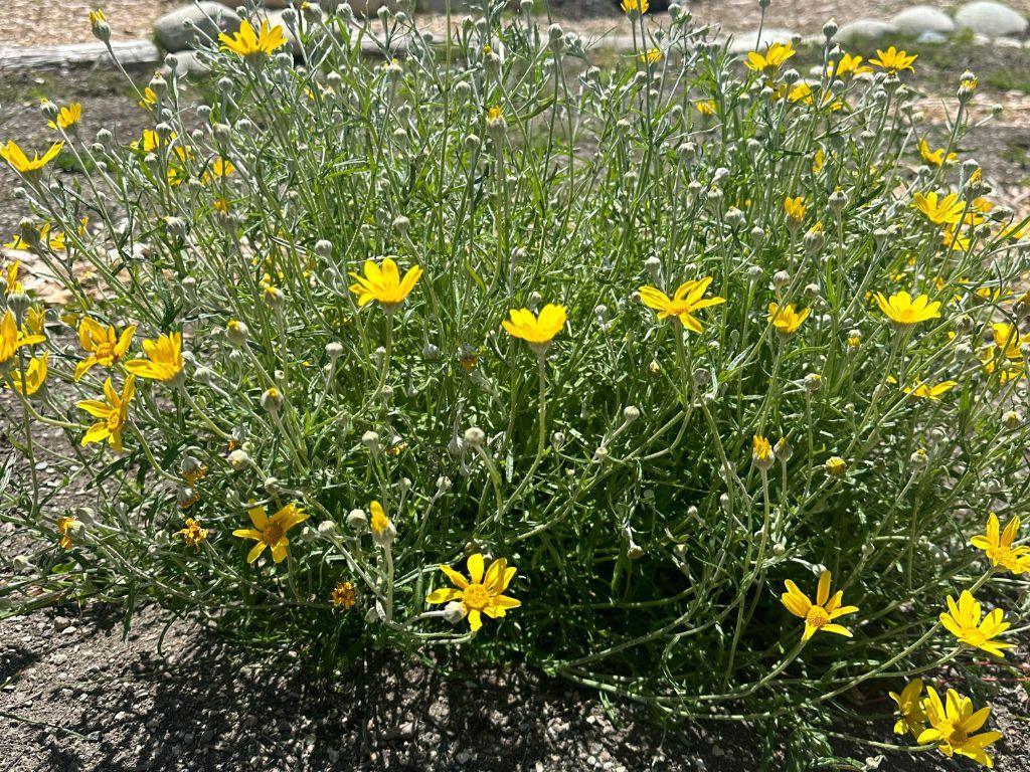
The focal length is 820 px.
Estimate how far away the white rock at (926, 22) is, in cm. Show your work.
Edges: (889, 22), (952, 19)
Real size ≈ 13.6 cm
Size in pixels = √((952 - 889)² + (22 - 19)²) = 63 px
Depth = focal length × real size / size in pixels = 820 × 13.6 / 63 = 177.0 cm
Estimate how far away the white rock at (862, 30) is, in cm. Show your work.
Edges: (835, 36), (894, 27)
Real size ≈ 12.6 cm
Size in pixels = √((894 - 835)² + (36 - 27)²) = 60 px
Depth = focal length × real size / size in pixels = 820 × 12.6 / 60 = 172.2 cm
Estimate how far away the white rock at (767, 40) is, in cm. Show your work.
Edges: (730, 46), (799, 34)
Real size ≈ 14.2 cm
Size in pixels = √((799 - 730)² + (46 - 34)²) = 70 px
Depth = focal length × real size / size in pixels = 820 × 14.2 / 70 = 166.3 cm
